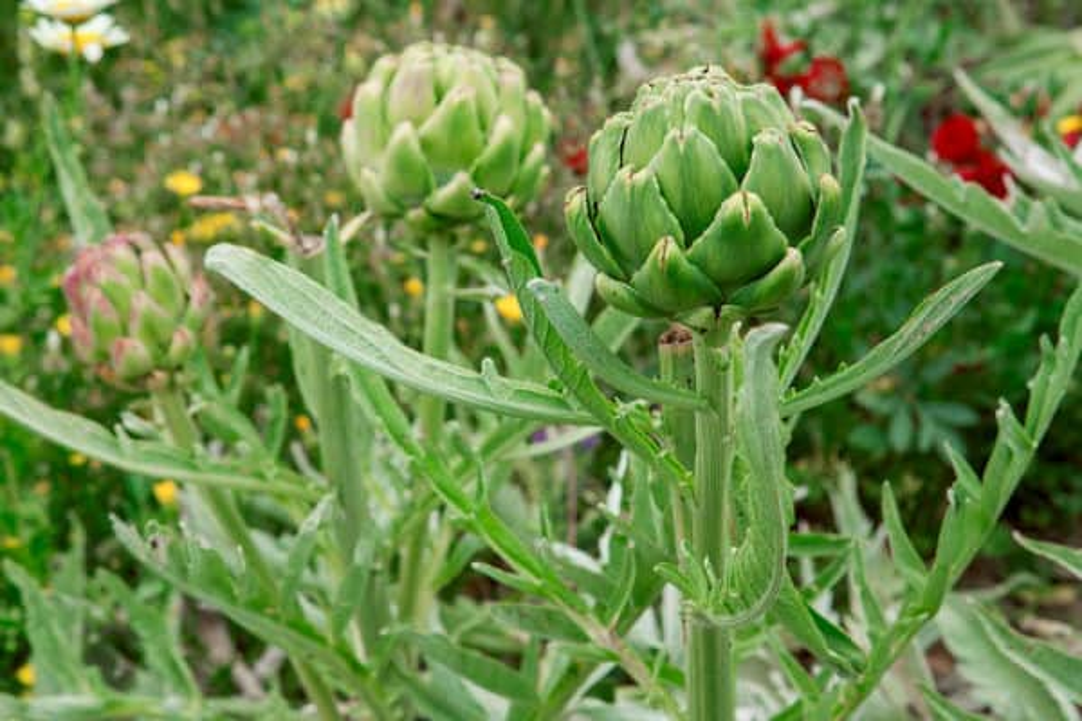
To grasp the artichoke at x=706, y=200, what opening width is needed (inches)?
3.5 inches
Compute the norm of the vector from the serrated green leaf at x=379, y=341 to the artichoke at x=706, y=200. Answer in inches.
5.1 inches
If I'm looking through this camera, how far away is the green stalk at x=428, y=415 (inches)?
41.4 inches
